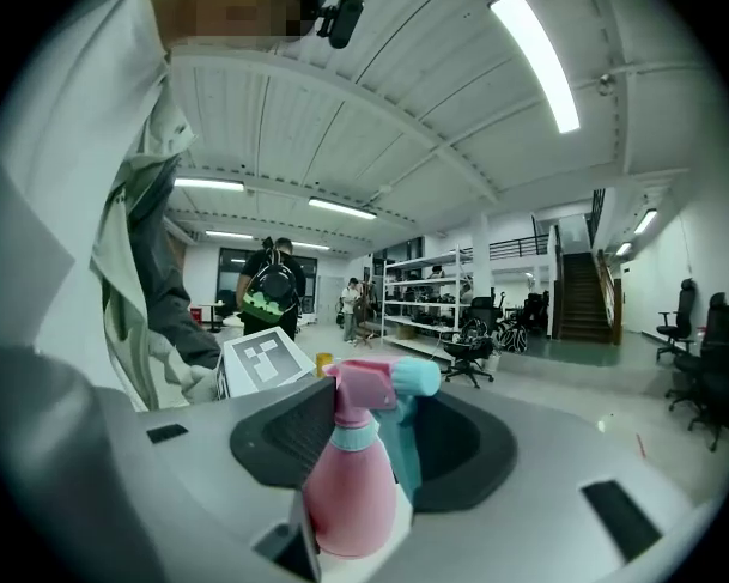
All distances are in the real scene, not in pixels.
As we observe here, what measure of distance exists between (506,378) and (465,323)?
39.99 inches

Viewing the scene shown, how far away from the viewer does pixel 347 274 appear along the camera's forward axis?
5181 millimetres

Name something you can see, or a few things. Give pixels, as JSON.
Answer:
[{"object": "bottle", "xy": [347, 499]}]

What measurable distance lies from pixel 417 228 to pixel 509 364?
10.282 feet

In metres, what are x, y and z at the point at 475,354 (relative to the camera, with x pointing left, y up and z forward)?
(-1.402, -0.804, 2.006)

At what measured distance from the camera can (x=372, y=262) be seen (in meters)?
4.830

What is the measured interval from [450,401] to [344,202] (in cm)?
334.5

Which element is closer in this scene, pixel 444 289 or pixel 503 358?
pixel 503 358

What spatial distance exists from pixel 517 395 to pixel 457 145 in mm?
3036

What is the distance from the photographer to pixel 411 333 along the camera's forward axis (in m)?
3.804

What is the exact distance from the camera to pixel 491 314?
7.137 feet

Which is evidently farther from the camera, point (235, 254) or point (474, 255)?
point (235, 254)

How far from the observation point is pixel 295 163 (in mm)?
2069

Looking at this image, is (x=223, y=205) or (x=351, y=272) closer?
(x=223, y=205)

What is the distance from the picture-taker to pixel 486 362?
89.22 inches

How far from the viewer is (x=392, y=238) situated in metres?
4.432

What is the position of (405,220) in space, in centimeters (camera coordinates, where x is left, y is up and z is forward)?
(-85.3, 149.2, 363.0)

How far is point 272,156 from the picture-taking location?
1888 millimetres
